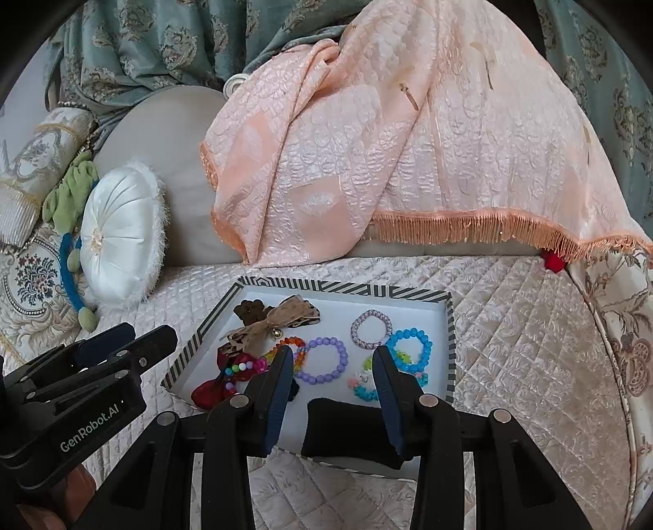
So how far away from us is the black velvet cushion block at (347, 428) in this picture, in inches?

Approximately 7.6in.

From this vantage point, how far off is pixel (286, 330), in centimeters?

Approximately 34.5cm.

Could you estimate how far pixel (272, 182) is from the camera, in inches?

Approximately 16.0in.

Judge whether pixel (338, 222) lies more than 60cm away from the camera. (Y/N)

N.

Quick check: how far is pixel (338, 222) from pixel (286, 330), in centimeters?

Approximately 19.0cm.

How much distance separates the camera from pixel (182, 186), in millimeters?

Approximately 481mm.

